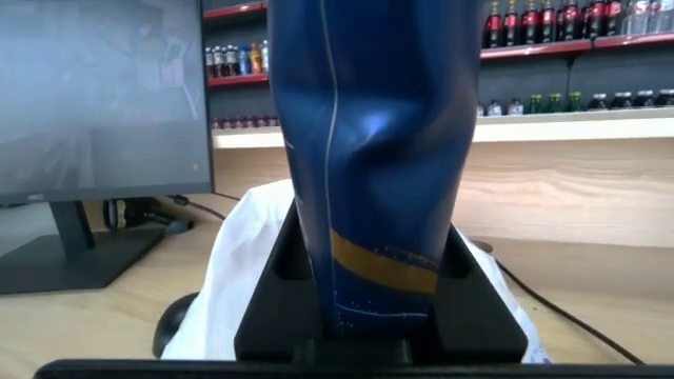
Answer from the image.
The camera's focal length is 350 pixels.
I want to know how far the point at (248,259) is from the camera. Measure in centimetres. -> About 32.3 cm.
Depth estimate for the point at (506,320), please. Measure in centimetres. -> About 6.9 cm.
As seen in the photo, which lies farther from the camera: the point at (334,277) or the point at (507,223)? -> The point at (507,223).
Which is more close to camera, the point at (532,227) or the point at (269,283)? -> The point at (269,283).
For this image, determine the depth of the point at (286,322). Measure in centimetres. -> About 6.9 cm.
